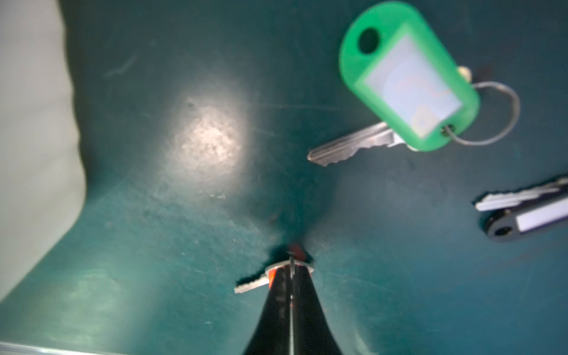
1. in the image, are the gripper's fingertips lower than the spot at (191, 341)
no
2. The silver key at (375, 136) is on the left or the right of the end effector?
right
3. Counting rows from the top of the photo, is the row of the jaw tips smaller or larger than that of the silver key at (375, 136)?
larger
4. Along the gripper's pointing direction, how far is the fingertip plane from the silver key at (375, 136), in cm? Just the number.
0.6
